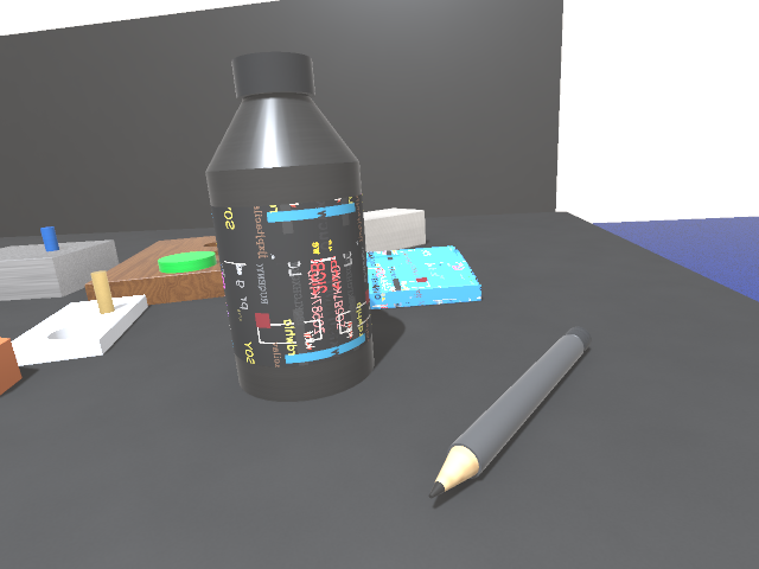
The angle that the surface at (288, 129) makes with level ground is 56°.
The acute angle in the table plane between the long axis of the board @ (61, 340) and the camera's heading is 11°.
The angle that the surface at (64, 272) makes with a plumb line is 0°.
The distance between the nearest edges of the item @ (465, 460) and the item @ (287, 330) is 0.058 m.
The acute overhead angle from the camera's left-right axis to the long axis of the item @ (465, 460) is 51°.
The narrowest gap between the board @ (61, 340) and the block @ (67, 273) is 0.069 m.
